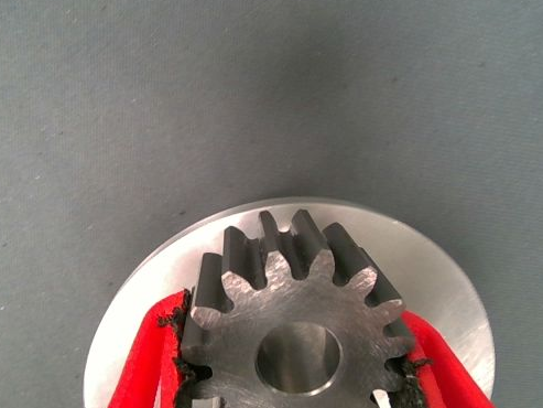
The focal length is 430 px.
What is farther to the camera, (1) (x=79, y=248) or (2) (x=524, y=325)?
(2) (x=524, y=325)

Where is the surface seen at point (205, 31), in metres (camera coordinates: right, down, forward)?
(-0.018, -0.046, 0.115)

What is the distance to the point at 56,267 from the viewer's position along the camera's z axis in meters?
0.125

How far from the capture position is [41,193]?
0.119 meters

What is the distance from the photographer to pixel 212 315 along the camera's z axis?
74mm

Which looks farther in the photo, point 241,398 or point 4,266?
point 4,266

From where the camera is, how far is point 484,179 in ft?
0.451

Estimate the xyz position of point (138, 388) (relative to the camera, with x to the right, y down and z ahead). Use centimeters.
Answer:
(-2.2, 3.0, 6.8)

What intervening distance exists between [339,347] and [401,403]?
0.64 inches

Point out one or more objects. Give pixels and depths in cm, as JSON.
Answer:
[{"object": "disc", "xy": [436, 280], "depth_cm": 13.8}]

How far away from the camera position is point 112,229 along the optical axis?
12.5 cm

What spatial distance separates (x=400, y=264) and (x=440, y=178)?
29 millimetres

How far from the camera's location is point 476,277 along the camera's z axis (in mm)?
147

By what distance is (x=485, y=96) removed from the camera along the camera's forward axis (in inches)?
5.14

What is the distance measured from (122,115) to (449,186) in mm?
101

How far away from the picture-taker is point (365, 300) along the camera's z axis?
7.7 cm

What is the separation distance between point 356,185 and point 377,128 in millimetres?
18

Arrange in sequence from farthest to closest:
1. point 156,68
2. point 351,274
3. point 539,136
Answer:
point 539,136 > point 156,68 > point 351,274
